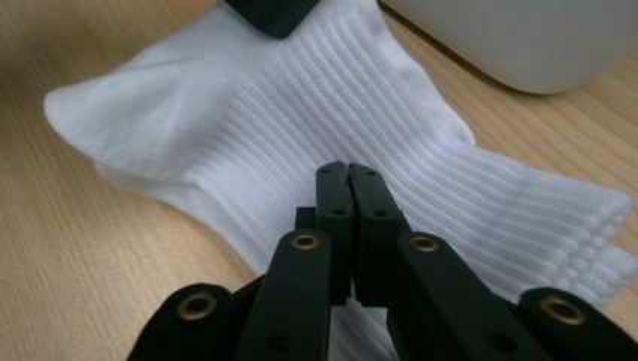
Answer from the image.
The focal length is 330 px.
How far away does the spot at column 309, row 238 sit from the point where this was shot?
~0.071 meters
Which is closer to where the photo was taken from, the spot at column 244, row 215 or the spot at column 47, row 128?
The spot at column 244, row 215
How far does the spot at column 351, row 103 lie from the point of view of this shot?
~0.111 meters
Find the distance between the spot at column 142, row 263 and the camera.
~0.110 meters
Looking at this photo, what's the depth of the spot at column 32, row 229?
~0.115 meters
How far off is the spot at column 83, row 112 from whoever took this picture?
~0.094 meters
How far does the spot at column 351, row 103 sit from the spot at column 244, row 215?
~0.051 meters
